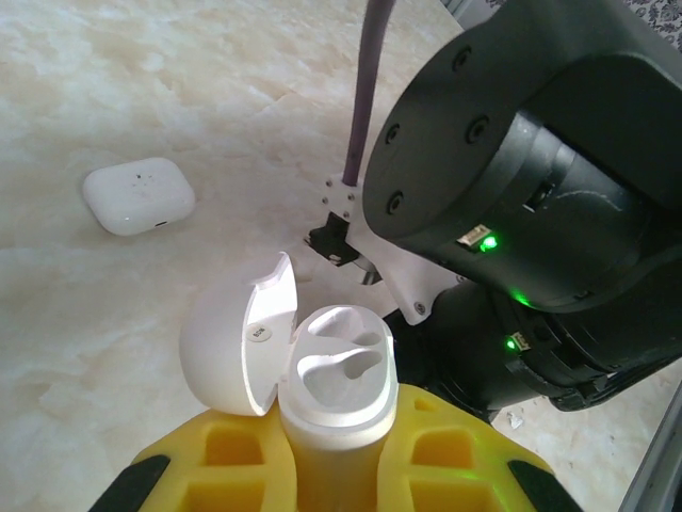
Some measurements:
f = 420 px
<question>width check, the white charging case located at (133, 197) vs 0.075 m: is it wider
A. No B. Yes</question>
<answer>A.</answer>
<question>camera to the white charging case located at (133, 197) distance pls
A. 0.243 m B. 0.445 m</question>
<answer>A.</answer>
